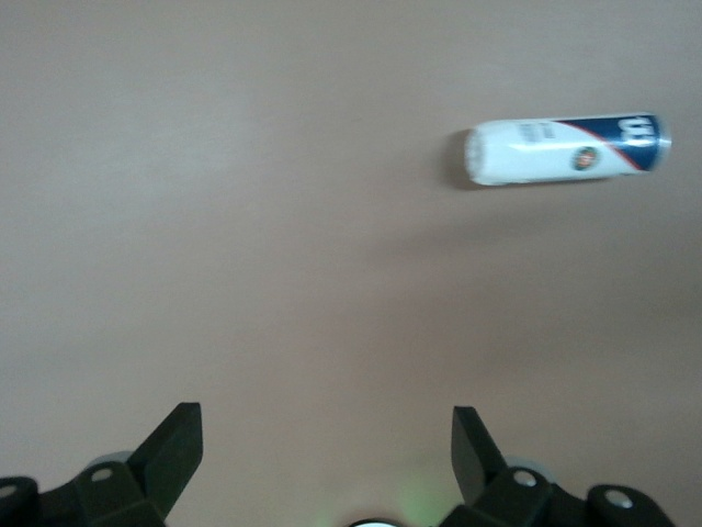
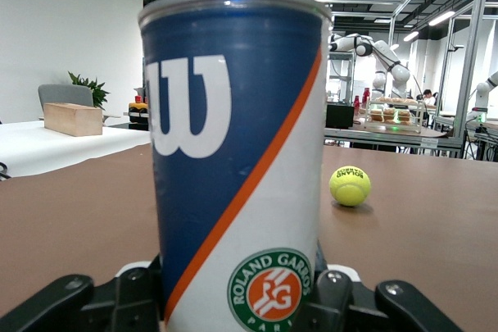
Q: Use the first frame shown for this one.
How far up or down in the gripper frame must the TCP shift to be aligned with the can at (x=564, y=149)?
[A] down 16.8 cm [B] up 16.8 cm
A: [B]
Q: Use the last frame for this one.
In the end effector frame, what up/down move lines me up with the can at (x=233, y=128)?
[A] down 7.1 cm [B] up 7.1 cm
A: [B]
